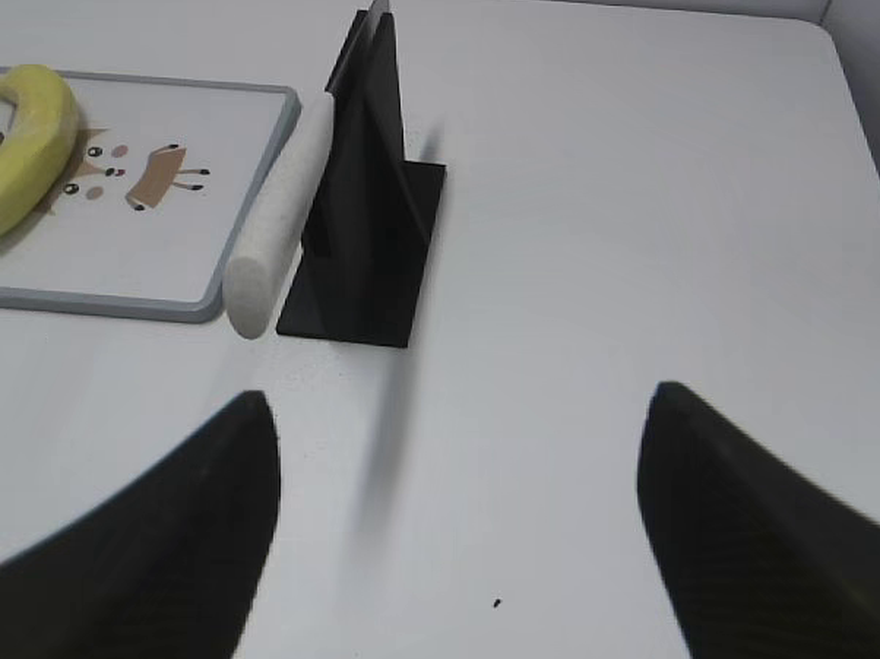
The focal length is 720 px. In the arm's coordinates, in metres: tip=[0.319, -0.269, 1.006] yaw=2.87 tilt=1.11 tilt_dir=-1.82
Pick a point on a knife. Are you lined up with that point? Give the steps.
Knife: pixel (271, 233)
Where the gripper would land if it went straight down: below the image
Error right in the image ~ -0.074 m
Error up in the image ~ 0.134 m
Image right, in the arm's axes = (cos(yaw), sin(yaw)) = (cos(2.87), sin(2.87)) = (-0.963, 0.268)
Image up, in the arm's axes = (-sin(yaw), cos(yaw)) = (-0.268, -0.963)
Move = error right * image right + error up * image up = -0.074 * (-0.963, 0.268) + 0.134 * (-0.268, -0.963) = (0.035, -0.149) m
Target = tip + move = (0.319, -0.269) + (0.035, -0.149) = (0.354, -0.418) m
Distance to move = sqrt(0.035**2 + (-0.149)**2) = 0.153 m
Lined up (within 0.02 m)? 0.153 >= 0.02, so no
